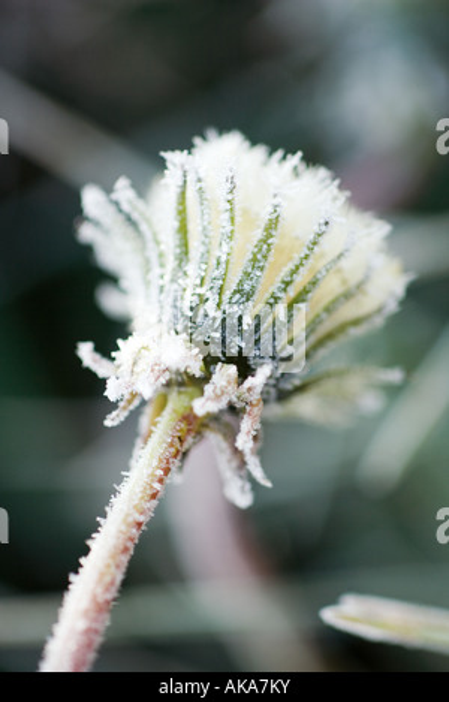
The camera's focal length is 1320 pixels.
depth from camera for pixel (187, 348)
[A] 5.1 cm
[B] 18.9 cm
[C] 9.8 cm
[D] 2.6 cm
C
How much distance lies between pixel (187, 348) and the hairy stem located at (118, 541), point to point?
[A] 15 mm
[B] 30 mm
A
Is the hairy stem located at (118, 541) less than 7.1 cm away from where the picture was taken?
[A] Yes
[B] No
B
